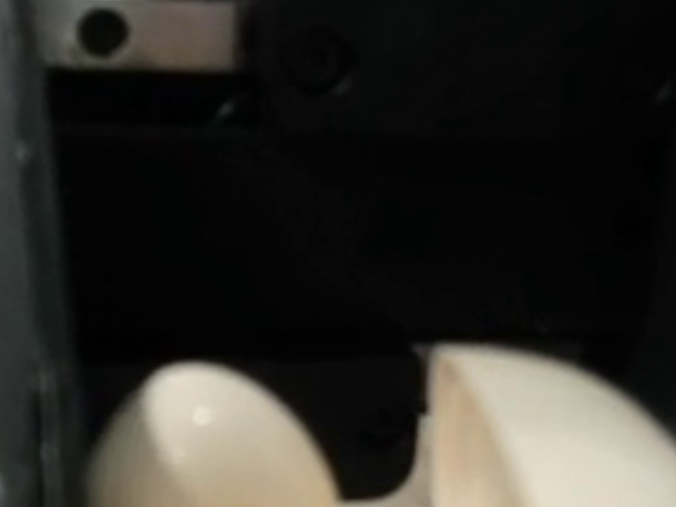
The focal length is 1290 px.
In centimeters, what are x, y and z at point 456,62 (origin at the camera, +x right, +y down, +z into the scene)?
(1.3, -2.1, 14.4)

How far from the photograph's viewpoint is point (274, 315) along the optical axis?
16.0cm

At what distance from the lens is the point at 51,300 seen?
89 mm

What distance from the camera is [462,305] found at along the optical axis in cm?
16.5

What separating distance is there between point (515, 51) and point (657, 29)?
0.70 inches

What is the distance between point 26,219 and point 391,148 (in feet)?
0.225

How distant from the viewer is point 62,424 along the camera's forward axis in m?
0.081

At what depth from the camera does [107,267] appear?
0.503 feet

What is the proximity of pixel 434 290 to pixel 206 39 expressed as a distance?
0.043 meters

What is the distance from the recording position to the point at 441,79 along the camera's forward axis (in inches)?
5.69

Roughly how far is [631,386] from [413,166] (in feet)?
0.138

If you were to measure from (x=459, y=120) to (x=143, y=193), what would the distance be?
0.038 metres

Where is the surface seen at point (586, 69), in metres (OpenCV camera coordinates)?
(0.029, -0.021, 0.148)

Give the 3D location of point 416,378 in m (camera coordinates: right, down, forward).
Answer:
(0.010, 0.015, 0.159)

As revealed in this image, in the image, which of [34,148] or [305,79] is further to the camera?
[305,79]

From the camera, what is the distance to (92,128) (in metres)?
0.151

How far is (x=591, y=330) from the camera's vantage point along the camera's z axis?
17.3 centimetres

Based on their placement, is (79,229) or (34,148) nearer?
(34,148)

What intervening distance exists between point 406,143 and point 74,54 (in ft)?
0.134

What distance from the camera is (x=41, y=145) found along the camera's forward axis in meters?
0.103
